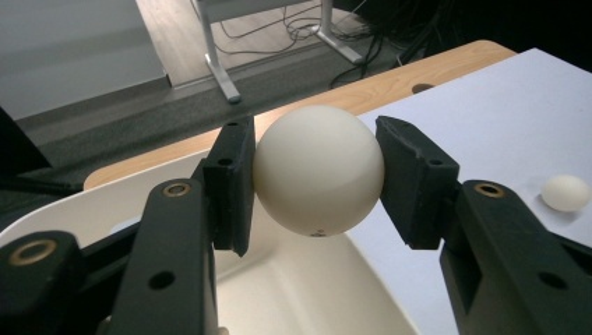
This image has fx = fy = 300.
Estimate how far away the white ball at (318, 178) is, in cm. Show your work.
True span ≈ 4.6 cm
Edge pixels: (318, 106), (318, 235)
Span in the image = 235 - 106 = 129 px
Depth = focal length × true span / span in the image = 300 × 4.6 / 129 = 10.7 cm
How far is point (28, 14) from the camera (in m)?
1.327
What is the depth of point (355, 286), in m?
0.175
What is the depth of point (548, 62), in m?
0.550
